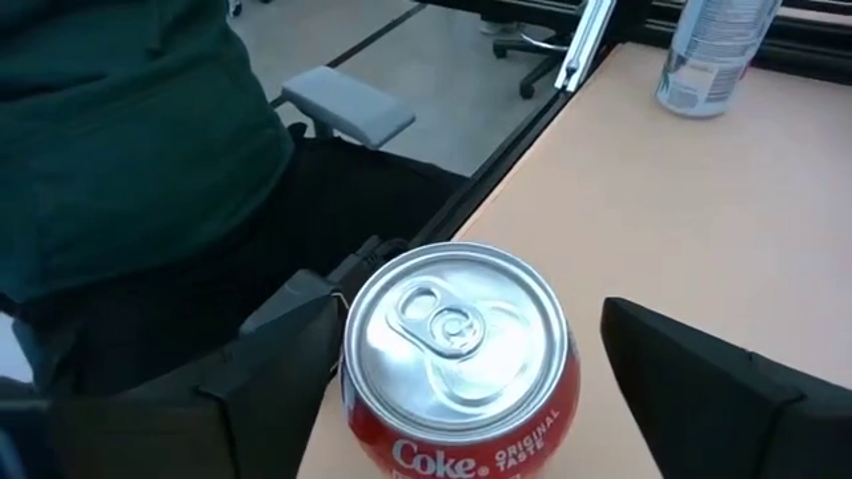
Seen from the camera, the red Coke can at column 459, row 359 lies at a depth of 3.8 in.
